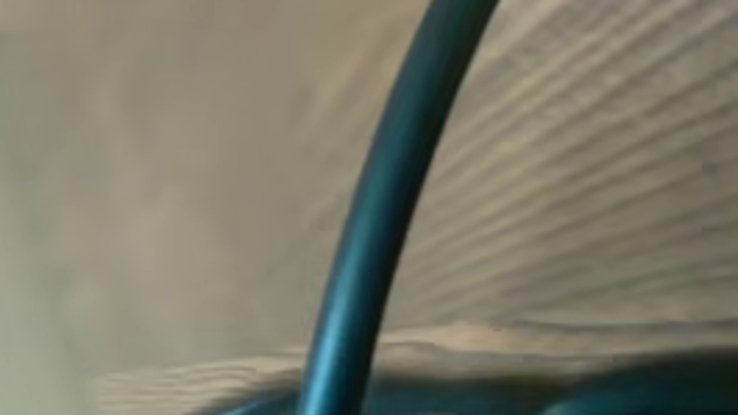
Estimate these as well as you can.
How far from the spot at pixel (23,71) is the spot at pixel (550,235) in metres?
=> Around 0.72 m.
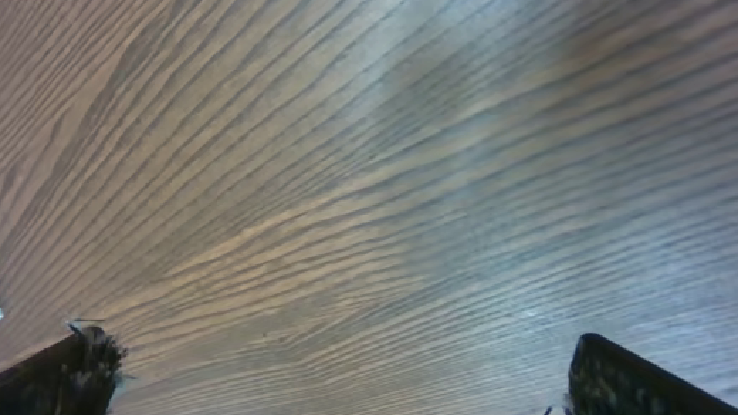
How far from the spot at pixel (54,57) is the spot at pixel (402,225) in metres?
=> Around 0.23 m.
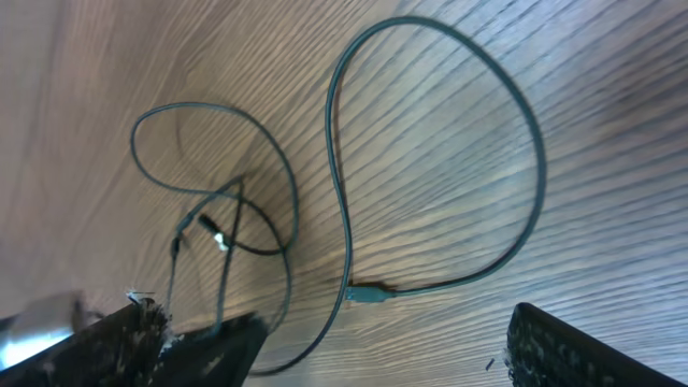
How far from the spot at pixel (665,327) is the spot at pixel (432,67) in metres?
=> Around 0.19 m.
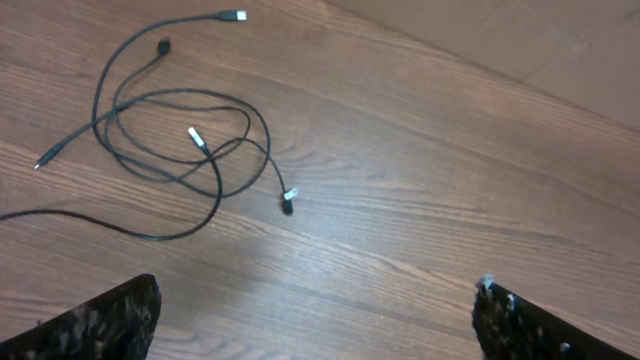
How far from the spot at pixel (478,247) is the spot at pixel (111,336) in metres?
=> Around 0.54 m.
